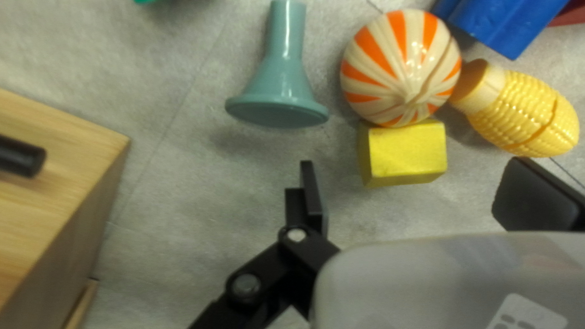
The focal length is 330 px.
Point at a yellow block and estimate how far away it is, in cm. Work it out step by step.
Location: (405, 158)
Endpoints: (357, 154), (446, 149)
Span in pixels = sqrt((446 - 357)^2 + (154 - 149)^2) = 89 px
True span: about 4.7 cm
Depth = focal length * true span / span in pixels = 330 * 4.7 / 89 = 17.4 cm
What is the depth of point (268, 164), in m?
0.21
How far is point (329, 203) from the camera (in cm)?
23.3
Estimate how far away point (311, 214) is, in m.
0.12
